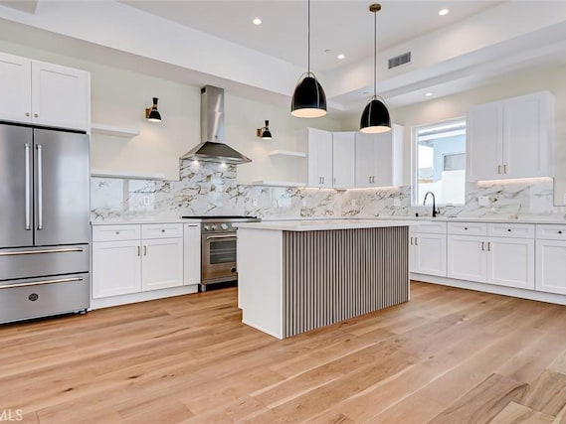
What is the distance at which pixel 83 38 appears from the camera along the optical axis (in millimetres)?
3660

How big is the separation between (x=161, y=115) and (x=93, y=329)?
2.94 metres

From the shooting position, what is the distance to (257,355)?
261cm

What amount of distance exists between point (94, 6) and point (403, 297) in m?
4.67

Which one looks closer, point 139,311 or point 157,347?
point 157,347

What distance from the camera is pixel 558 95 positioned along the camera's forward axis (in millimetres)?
4479

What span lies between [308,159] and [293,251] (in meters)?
3.49

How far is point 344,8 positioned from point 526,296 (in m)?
4.05

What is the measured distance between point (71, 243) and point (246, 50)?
336cm

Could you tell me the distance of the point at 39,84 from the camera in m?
3.39

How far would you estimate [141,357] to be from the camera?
101 inches

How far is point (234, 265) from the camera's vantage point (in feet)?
16.3

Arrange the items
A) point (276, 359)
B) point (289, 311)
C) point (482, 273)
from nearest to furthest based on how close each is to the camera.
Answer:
point (276, 359) → point (289, 311) → point (482, 273)

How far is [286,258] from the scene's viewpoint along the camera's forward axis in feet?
9.73

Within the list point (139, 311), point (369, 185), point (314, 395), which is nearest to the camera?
point (314, 395)

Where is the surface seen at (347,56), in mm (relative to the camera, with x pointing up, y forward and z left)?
(2258, 5126, -932)

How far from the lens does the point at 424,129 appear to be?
6.07 metres

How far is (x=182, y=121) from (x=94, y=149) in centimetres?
126

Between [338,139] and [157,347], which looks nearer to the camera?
[157,347]

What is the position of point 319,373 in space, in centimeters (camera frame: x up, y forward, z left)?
(-106, 233, -24)

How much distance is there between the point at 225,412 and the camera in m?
1.88

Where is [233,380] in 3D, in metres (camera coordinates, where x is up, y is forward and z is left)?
(-1.07, 2.23, 0.31)

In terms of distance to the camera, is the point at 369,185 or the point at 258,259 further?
the point at 369,185
